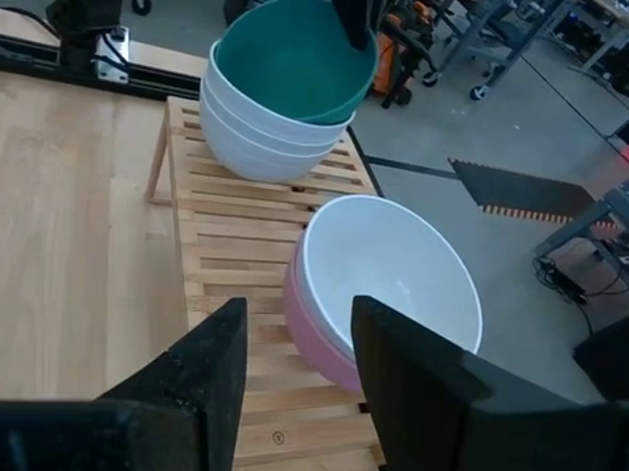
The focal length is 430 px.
In the image, does the pink bowl seen at <324, 335> appear up or down from the white bowl seen at <262, 139>?
down
Which way should the gripper move sideways to line up with the pink bowl seen at <324, 335>, left or right?
right
